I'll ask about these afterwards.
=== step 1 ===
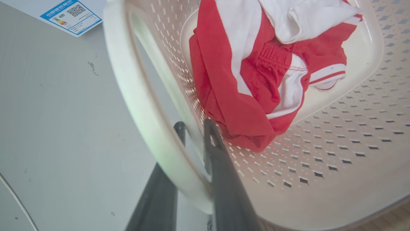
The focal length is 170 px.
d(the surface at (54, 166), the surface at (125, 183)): 20.9cm
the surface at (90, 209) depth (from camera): 45.7cm
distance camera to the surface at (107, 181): 44.7cm
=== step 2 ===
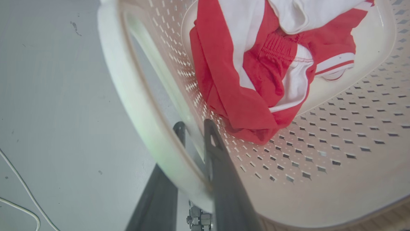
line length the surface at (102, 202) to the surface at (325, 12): 61.1cm
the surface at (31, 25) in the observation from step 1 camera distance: 39.5cm
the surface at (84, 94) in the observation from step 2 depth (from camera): 44.4cm
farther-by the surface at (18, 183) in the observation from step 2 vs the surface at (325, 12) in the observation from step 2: 28.4cm
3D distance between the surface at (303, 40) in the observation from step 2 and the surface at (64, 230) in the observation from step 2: 75.8cm
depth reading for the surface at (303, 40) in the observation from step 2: 17.7cm
